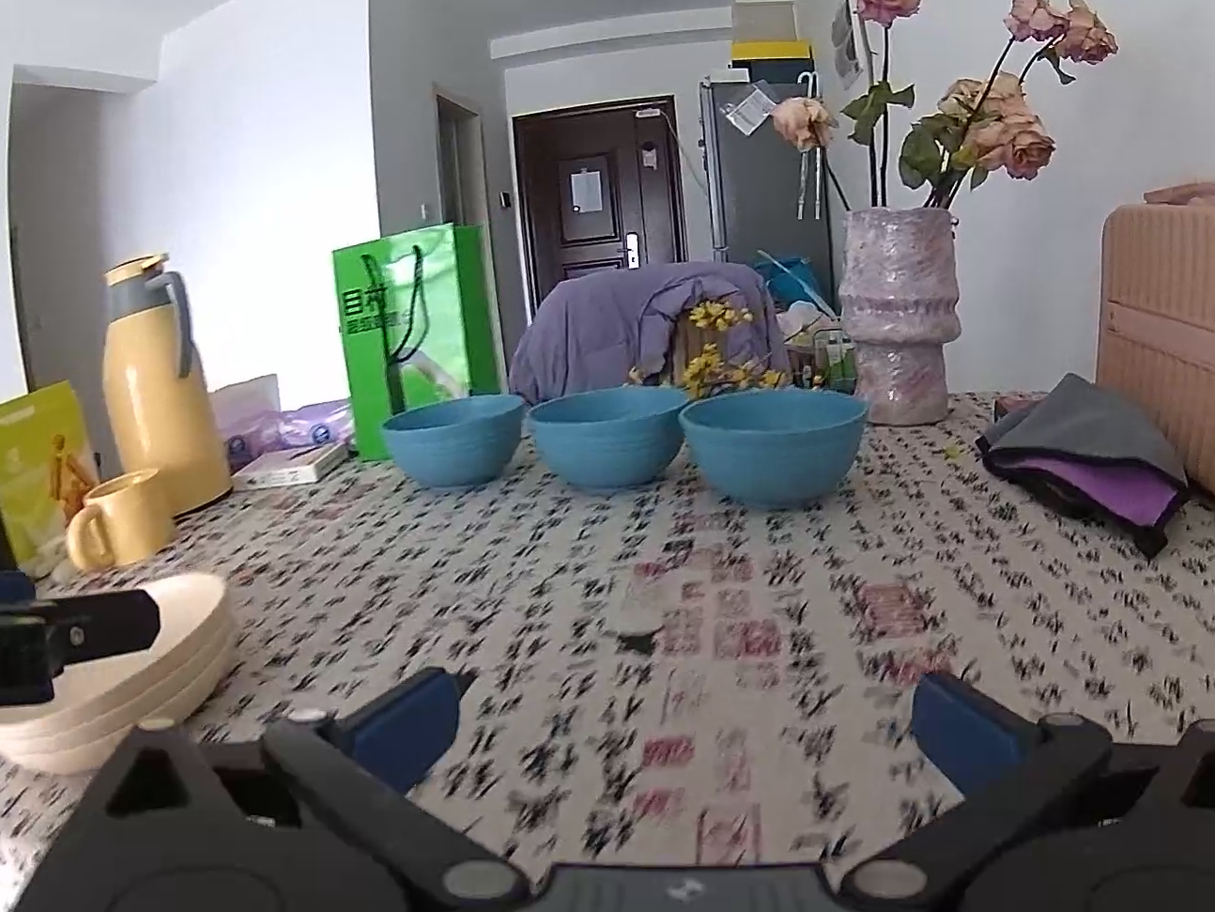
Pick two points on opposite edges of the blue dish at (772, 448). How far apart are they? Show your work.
Physical size ≈ 12.7 cm
Edge pixels: (691, 448), (857, 448)
Size in the image = 857 - 691 = 166 px
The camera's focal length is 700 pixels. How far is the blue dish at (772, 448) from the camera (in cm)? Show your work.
Distance from the camera = focal length · physical size / size in the image = 700 · 12.7 / 166 = 53.6 cm
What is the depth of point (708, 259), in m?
4.957
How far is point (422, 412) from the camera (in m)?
0.731
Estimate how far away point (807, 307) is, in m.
2.447
